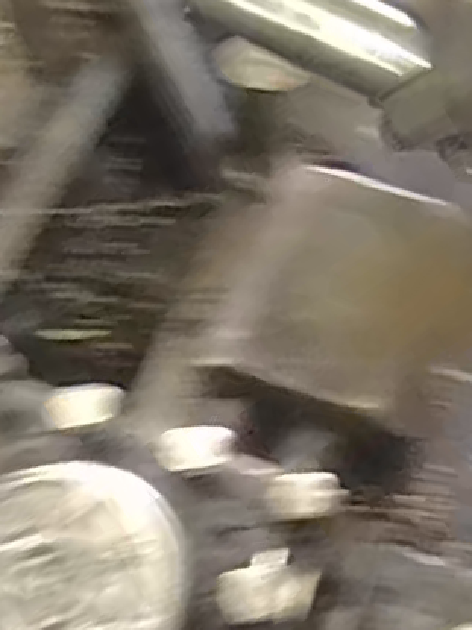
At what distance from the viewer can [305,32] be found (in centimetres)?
43.6

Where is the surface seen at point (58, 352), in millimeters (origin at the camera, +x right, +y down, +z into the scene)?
(-124, 26, 688)

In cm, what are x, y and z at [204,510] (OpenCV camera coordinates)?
(-1.1, 7.1, 35.5)

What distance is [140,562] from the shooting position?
31.5cm

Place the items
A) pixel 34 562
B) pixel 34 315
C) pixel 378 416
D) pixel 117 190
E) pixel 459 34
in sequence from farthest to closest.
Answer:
1. pixel 117 190
2. pixel 34 315
3. pixel 378 416
4. pixel 459 34
5. pixel 34 562

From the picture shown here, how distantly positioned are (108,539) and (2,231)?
39.2 centimetres

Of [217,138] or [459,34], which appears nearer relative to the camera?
[459,34]

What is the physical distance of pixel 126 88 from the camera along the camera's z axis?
73.3 cm

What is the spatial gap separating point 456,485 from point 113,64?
405 millimetres

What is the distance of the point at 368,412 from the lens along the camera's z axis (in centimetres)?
46.6

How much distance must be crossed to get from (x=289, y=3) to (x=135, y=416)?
0.270m

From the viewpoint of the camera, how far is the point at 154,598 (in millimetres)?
310

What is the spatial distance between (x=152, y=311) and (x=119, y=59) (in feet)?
0.641

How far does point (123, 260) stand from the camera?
0.710 metres

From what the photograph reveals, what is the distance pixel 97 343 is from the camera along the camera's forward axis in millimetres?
690

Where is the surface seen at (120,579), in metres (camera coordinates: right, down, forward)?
(-0.036, 0.084, 0.313)

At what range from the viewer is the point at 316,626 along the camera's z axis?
0.442 m

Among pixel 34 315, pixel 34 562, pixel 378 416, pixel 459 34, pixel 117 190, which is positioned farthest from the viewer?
pixel 117 190

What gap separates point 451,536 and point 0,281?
1.115 feet

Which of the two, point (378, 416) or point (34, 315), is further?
point (34, 315)

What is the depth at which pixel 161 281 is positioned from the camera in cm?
69.7

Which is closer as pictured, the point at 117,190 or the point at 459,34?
the point at 459,34

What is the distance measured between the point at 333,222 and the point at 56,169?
0.268 meters
